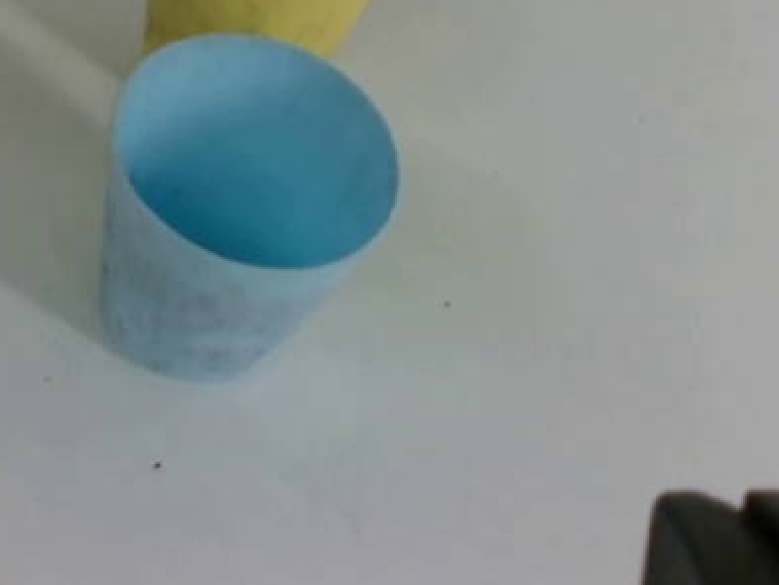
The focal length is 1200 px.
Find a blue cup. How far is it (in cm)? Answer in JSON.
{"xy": [254, 163], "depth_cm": 35.4}
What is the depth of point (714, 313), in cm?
42.6
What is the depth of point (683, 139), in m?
0.468
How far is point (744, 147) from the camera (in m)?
0.475
